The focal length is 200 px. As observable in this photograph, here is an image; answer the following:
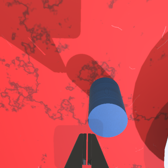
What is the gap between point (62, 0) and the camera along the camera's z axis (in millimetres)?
151

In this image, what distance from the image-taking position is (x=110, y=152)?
202mm

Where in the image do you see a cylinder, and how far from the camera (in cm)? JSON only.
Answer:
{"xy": [106, 108], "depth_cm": 13.1}

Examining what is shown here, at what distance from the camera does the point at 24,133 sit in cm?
19.9

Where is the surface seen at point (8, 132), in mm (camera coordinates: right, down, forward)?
(-73, 47, 199)

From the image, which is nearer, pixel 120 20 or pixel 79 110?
pixel 120 20

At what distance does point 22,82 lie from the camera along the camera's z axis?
0.178 meters

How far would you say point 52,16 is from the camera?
0.156 metres

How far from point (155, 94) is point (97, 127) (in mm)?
69

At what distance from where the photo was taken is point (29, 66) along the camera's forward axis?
0.566ft

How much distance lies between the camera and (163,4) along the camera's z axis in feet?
0.490

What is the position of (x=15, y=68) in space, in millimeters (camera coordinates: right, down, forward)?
(-59, -13, 174)

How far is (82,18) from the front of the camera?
0.156 metres

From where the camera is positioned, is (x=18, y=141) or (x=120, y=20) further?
(x=18, y=141)

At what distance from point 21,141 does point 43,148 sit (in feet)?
0.077

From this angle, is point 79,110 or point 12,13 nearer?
point 12,13

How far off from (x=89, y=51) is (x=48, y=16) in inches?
1.62

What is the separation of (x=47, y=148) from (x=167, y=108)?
121 millimetres
